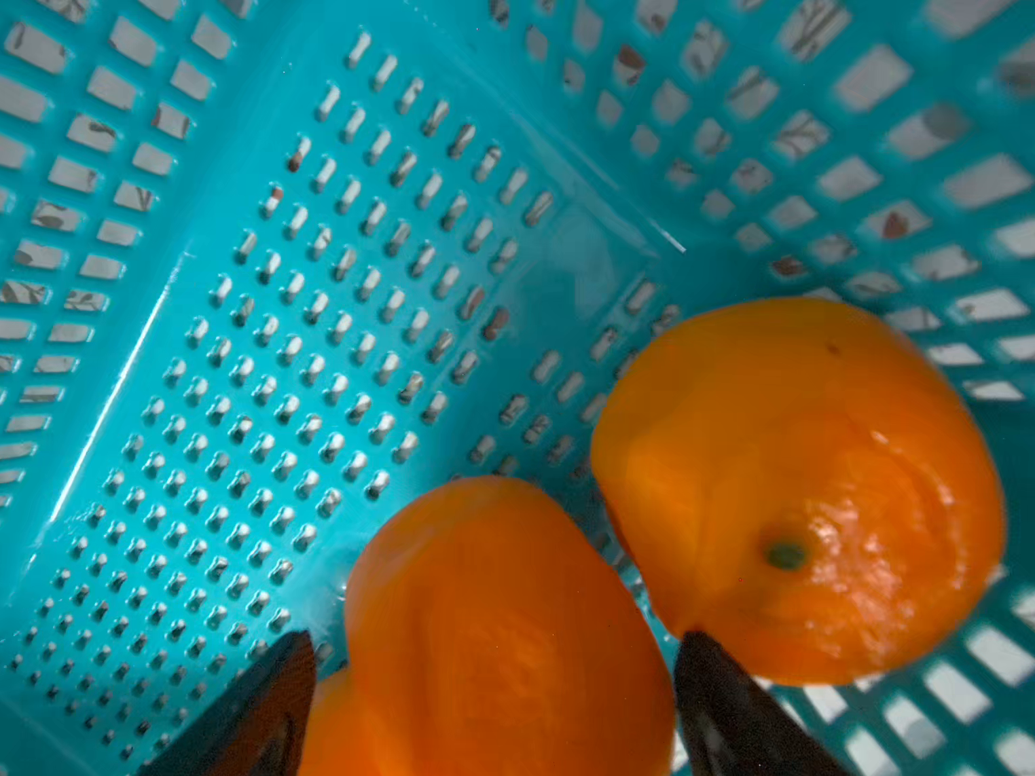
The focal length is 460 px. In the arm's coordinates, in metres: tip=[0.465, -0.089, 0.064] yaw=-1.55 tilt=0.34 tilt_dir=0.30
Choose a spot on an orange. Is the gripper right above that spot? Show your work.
Orange: at (509, 669)
Spot straight below the gripper: (503, 660)
Error right in the picture ~ 0.002 m
Error up in the picture ~ 0.007 m
Picture right, in the arm's axes = (cos(yaw), sin(yaw)) = (cos(-1.55), sin(-1.55)) = (0.021, -1.000)
Picture up, in the arm's axes = (-sin(yaw), cos(yaw)) = (1.000, 0.021)
Move = error right * picture right + error up * picture up = 0.002 * (0.021, -1.000) + 0.007 * (1.000, 0.021) = (0.007, -0.002) m
Goal = tip + move = (0.465, -0.089) + (0.007, -0.002) = (0.472, -0.091) m
Distance to move = sqrt(0.007**2 + (-0.002)**2) = 0.007 m
Lined up (within 0.02 m)? 0.007 < 0.02, so yes
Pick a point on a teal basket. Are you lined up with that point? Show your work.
Teal basket: at (282, 259)
Spot straight below the gripper: (503, 660)
Error right in the picture ~ -0.070 m
Error up in the picture ~ 0.082 m
Picture right, in the arm's axes = (cos(yaw), sin(yaw)) = (cos(-1.55), sin(-1.55)) = (0.021, -1.000)
Picture up, in the arm's axes = (-sin(yaw), cos(yaw)) = (1.000, 0.021)
Move = error right * picture right + error up * picture up = -0.070 * (0.021, -1.000) + 0.082 * (1.000, 0.021) = (0.081, 0.072) m
Goal = tip + move = (0.465, -0.089) + (0.081, 0.072) = (0.546, -0.017) m
Distance to move = sqrt(0.081**2 + 0.072**2) = 0.108 m
Lined up (within 0.02 m)? 0.108 >= 0.02, so no
